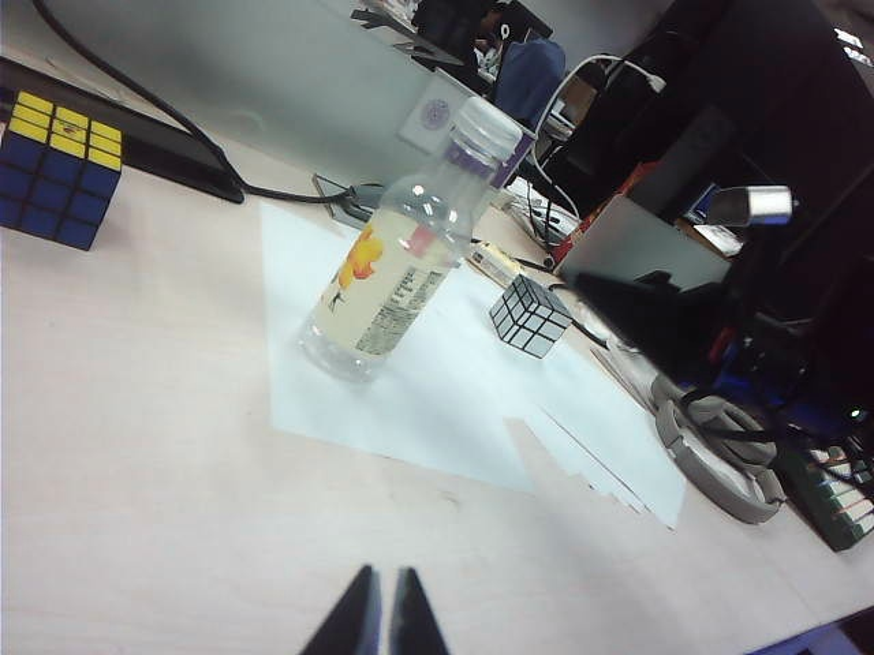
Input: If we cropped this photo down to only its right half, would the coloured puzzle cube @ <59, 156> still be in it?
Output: No
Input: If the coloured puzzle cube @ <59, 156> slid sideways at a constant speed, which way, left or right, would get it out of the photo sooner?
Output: Left
